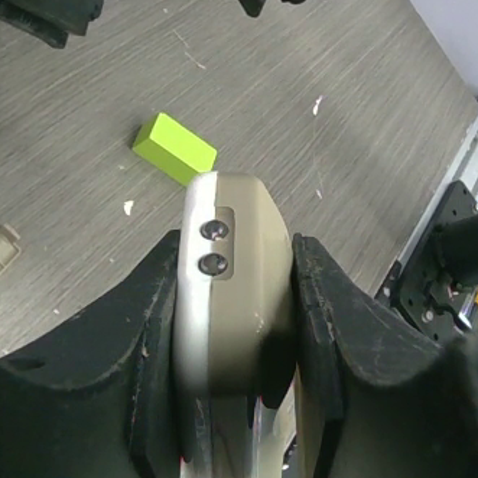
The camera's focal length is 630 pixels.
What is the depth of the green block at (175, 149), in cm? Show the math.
Physical span ≈ 3.1 cm
Edge pixels: (162, 169), (188, 131)
Apparent span = √((188 - 162)² + (169 - 131)²) = 46 px
Depth = focal length × physical span / apparent span = 630 × 3.1 / 46 = 42.5 cm
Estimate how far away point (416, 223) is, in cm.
60.9
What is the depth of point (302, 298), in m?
0.104
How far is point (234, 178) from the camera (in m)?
0.122
